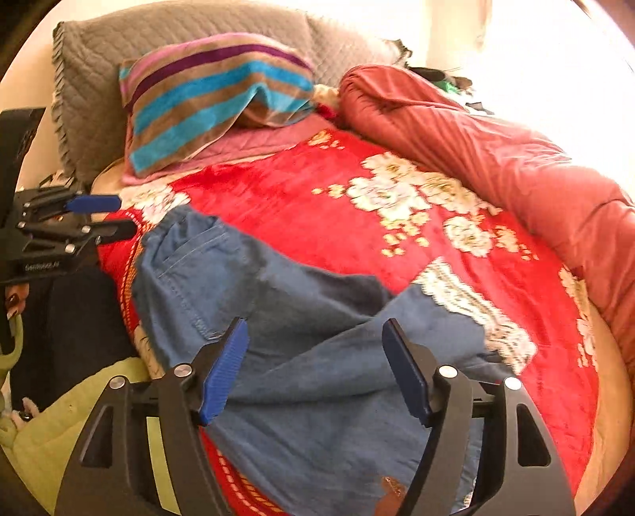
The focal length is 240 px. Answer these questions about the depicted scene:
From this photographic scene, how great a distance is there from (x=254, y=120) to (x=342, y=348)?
59.6 centimetres

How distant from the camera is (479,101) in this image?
150.4 cm

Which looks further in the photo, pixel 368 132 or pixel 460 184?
pixel 368 132

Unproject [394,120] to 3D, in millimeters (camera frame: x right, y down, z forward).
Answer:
(248, -441, 648)

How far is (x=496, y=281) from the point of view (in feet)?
1.024

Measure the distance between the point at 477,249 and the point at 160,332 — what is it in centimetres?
47.1

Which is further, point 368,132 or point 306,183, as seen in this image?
point 368,132

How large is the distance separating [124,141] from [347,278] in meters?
0.762

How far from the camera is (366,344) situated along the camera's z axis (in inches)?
8.09

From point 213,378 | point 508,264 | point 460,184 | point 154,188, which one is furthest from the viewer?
point 460,184

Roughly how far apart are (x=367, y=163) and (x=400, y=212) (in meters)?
0.213

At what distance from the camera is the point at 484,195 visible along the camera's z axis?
0.483m

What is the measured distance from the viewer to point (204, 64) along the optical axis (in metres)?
0.410

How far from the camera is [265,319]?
0.216 meters

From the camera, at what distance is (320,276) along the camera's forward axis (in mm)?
271

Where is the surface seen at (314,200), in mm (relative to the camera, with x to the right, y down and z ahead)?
(-3, -104, 411)

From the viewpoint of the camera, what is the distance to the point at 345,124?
757mm

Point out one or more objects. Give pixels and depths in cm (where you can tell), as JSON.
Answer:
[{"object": "pants", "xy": [302, 349], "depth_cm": 20.6}, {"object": "grey quilted headboard cover", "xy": [167, 35]}]
